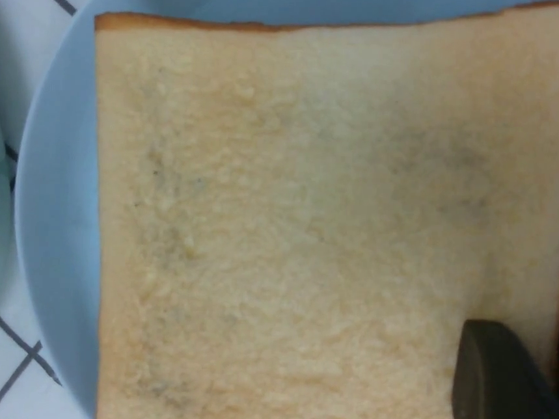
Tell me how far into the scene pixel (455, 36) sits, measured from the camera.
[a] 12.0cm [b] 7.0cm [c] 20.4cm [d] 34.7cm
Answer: a
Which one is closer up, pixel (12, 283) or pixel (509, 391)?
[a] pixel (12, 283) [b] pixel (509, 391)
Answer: b
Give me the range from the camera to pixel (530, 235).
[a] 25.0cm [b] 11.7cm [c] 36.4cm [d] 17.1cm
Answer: b
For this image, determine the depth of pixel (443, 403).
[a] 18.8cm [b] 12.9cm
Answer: b
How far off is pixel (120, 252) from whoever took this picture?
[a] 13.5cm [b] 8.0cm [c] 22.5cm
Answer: a
